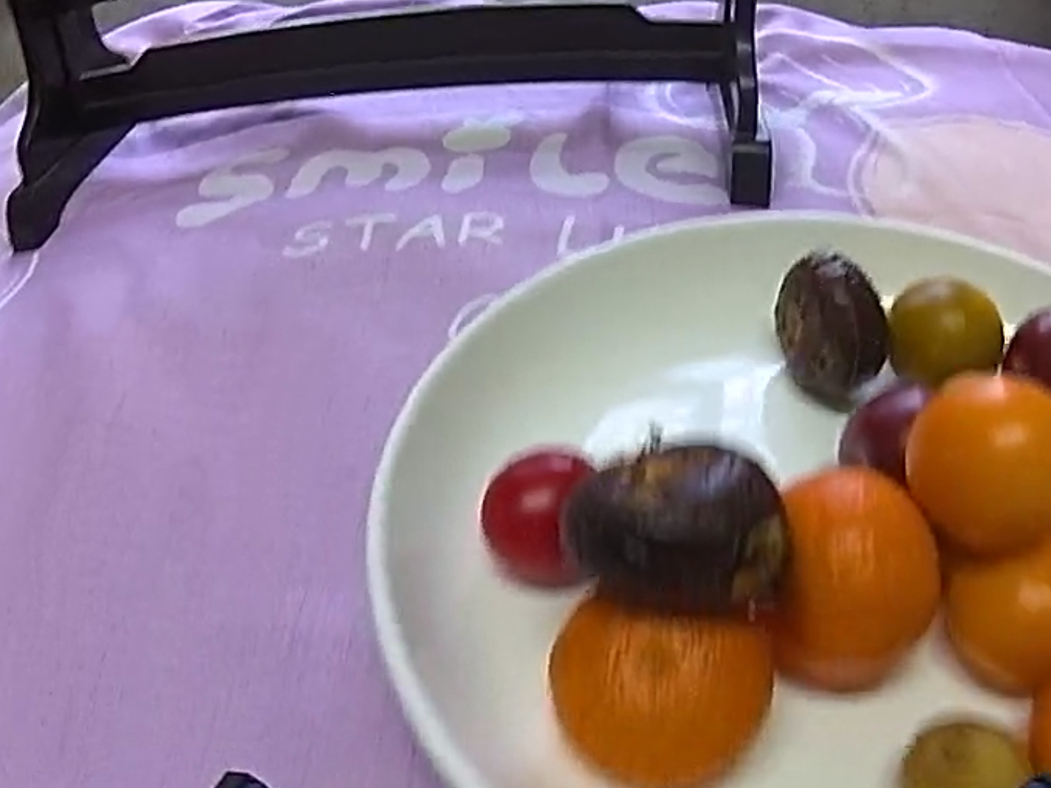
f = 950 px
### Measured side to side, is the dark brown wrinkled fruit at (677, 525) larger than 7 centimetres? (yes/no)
no

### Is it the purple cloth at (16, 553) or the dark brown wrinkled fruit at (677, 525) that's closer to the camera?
the dark brown wrinkled fruit

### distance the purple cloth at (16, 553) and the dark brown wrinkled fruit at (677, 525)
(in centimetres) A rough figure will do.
21 centimetres

